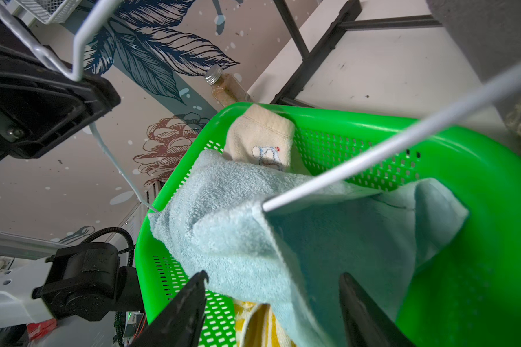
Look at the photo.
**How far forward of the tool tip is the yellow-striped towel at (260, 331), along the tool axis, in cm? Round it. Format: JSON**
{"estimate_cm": 4}

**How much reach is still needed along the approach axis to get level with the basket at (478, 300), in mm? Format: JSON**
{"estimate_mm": 7}

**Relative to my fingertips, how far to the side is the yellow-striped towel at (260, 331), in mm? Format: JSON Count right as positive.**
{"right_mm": -11}

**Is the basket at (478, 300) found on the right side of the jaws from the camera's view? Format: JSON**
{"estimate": true}

